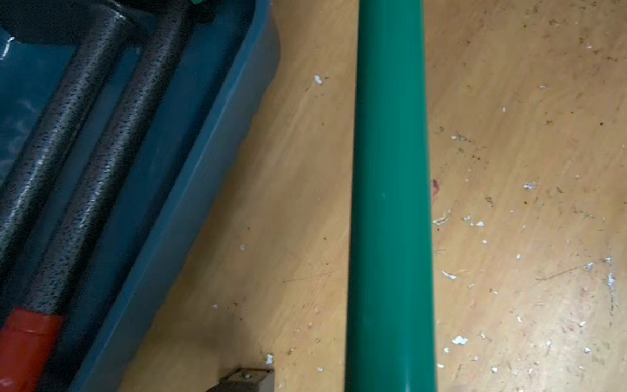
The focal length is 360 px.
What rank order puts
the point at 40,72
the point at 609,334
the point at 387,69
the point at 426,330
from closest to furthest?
the point at 426,330, the point at 387,69, the point at 609,334, the point at 40,72

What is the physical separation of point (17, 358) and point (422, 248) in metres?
0.250

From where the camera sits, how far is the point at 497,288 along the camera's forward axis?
0.249m

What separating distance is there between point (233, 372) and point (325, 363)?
2.70 inches

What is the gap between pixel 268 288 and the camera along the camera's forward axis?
0.287m

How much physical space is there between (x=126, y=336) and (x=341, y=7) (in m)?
0.273

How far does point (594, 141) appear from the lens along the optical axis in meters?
0.247

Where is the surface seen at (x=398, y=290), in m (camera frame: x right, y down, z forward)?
(0.020, 0.020, 0.080)

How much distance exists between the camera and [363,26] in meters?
0.115

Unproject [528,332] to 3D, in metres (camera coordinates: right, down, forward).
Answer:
(0.158, 0.094, 0.240)

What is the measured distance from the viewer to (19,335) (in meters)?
0.235

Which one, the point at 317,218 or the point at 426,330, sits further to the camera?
the point at 317,218

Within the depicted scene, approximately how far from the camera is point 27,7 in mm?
308

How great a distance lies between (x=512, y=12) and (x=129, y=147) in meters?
0.300

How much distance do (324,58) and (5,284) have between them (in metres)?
0.259

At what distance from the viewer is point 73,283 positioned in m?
0.253

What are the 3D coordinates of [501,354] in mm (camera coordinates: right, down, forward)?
(138, 109, 242)

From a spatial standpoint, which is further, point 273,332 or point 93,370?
point 273,332

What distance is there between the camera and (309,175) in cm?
29.2

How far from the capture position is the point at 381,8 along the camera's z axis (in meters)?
0.113

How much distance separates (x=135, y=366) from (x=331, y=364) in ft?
0.496

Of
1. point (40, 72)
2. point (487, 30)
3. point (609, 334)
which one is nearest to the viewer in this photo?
point (609, 334)

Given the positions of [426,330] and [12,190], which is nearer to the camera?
[426,330]
